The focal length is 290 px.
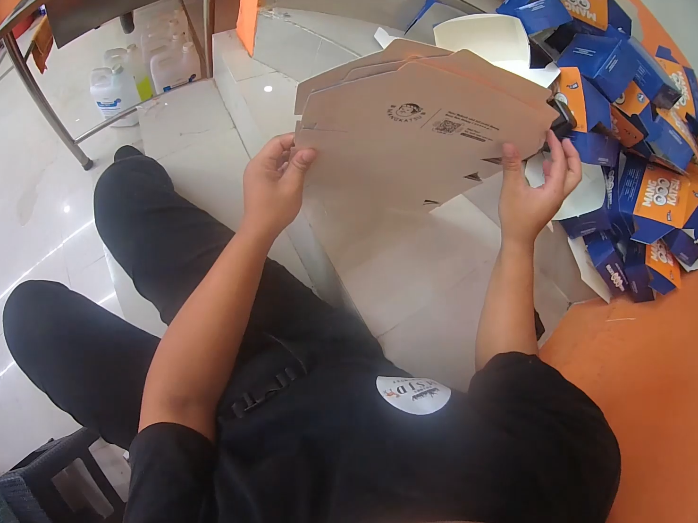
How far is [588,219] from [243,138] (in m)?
0.793

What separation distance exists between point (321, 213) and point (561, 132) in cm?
47.9

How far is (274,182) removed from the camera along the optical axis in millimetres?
316

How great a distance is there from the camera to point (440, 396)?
250 millimetres

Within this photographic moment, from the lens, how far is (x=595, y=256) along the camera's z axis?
1.455 ft

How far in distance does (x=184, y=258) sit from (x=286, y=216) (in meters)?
0.159

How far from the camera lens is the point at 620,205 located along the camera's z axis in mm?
392

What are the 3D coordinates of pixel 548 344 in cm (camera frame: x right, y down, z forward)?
(48.4, 20.0, 56.5)

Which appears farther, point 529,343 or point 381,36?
point 381,36

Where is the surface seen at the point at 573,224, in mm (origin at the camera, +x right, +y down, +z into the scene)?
(450, -77, 454)

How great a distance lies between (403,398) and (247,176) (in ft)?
0.953

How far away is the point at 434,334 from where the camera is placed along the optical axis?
1.664ft

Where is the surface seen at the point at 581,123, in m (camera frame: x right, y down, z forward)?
(0.416, -0.251, 0.353)

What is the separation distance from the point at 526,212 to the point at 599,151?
309 millimetres

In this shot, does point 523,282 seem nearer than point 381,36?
Yes

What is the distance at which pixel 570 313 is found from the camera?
593 mm

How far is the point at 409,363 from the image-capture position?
47.5 centimetres

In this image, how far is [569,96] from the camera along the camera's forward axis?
35.1 centimetres

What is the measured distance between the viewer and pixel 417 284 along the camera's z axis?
518 millimetres

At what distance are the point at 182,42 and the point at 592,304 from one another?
156.1 centimetres
